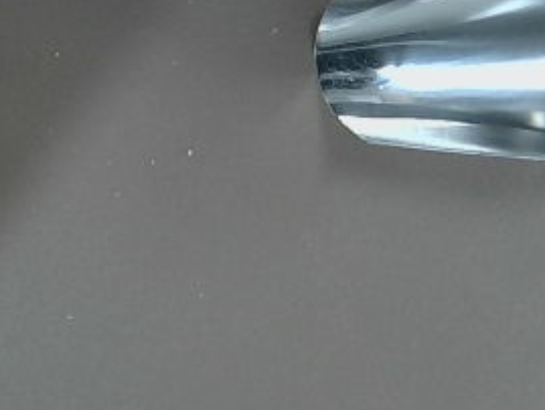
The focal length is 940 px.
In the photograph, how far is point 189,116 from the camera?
1.299 ft

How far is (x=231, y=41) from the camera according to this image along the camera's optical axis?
395 mm

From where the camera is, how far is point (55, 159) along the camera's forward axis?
1.278 feet

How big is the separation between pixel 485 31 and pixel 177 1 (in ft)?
0.419

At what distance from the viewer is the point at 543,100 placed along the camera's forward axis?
0.396m

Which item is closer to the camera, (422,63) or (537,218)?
(422,63)

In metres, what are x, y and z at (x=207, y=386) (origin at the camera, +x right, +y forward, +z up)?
(-0.028, 0.411, -0.077)

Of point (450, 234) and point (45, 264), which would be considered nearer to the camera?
point (45, 264)

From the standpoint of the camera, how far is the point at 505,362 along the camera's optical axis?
430 mm

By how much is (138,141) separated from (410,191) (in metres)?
0.119

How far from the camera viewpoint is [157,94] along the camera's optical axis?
0.393 metres

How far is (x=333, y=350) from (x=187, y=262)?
74mm

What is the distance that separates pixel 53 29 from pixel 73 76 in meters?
0.021

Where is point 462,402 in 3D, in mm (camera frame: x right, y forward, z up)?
(81, 429, -85)

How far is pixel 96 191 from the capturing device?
39.4cm

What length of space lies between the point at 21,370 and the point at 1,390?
0.012 meters

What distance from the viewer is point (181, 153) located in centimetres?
39.7

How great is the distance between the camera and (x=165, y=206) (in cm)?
39.9

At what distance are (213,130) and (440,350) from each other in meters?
0.137

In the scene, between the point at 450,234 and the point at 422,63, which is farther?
the point at 450,234

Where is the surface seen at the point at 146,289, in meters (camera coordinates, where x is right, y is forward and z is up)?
(-0.054, 0.402, -0.036)
